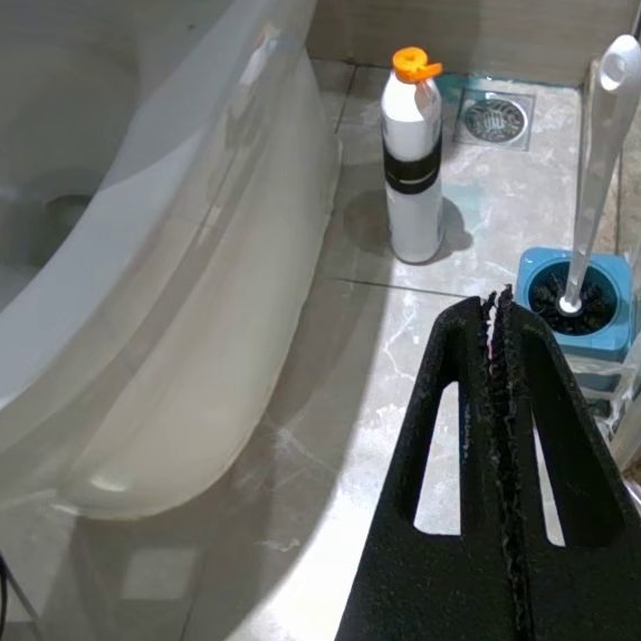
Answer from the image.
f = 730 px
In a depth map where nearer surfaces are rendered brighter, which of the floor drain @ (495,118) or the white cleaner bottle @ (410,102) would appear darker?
the floor drain
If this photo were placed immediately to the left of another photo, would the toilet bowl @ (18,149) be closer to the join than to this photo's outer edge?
no
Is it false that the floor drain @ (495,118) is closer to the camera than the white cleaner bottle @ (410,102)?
yes
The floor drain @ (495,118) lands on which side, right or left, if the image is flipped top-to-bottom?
right
